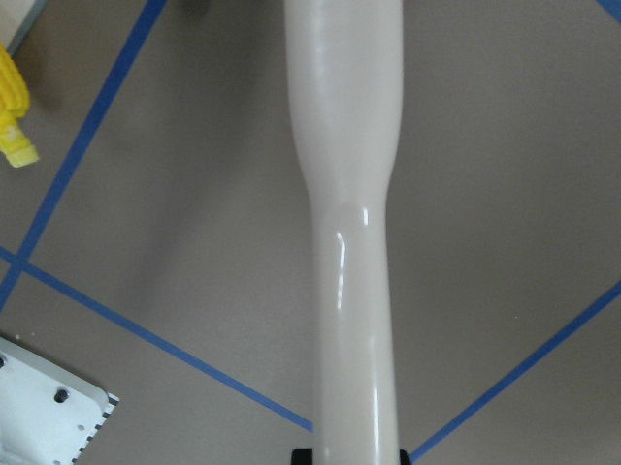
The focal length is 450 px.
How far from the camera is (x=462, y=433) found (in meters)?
0.42

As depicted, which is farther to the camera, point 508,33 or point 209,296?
point 209,296

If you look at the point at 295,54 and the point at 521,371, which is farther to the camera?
the point at 521,371

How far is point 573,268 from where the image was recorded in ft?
1.12

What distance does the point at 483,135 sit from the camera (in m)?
0.30

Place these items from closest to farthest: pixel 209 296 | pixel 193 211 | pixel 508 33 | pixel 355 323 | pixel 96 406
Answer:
pixel 355 323, pixel 508 33, pixel 193 211, pixel 209 296, pixel 96 406

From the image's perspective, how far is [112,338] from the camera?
15.09 inches

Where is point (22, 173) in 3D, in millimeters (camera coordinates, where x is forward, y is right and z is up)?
(326, -211, 42)

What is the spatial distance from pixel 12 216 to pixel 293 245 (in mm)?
215

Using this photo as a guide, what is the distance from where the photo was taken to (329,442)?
12.5cm

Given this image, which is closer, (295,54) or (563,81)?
(295,54)

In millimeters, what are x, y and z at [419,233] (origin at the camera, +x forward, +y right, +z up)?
(335, 81, -2)

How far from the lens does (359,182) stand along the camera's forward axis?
0.13 m

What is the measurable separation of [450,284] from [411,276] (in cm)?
3.1

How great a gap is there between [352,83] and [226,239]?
0.23 m

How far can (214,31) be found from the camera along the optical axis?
11.13 inches

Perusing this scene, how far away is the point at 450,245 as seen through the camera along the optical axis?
33.8cm

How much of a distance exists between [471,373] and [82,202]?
0.34 meters

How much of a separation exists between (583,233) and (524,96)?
0.12 meters

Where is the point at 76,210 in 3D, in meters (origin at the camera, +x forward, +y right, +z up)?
(0.337, -0.177, 0.015)

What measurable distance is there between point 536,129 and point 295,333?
0.780 ft

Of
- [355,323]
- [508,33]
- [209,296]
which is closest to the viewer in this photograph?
[355,323]

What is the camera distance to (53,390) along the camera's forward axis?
0.39 m
